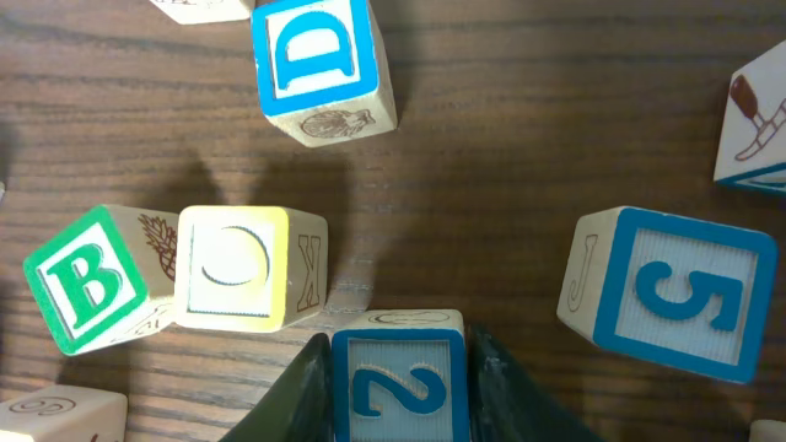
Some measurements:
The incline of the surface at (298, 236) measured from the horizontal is 87°.
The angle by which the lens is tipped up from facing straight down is 10°.
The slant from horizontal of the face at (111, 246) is 1°.
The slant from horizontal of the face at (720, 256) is 1°.
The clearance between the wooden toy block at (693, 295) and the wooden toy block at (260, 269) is 6.3cm.
